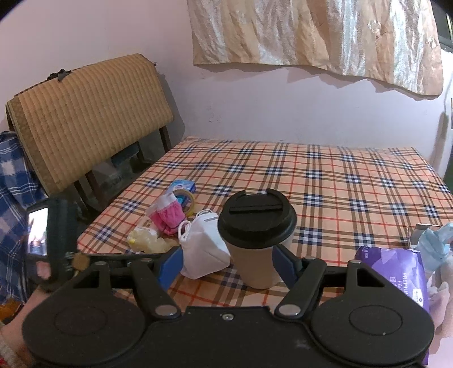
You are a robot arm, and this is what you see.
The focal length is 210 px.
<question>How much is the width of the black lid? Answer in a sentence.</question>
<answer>The black lid is roughly 82 mm across.</answer>
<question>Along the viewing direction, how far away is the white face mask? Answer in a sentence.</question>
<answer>The camera sees the white face mask at a depth of 284 mm.</answer>
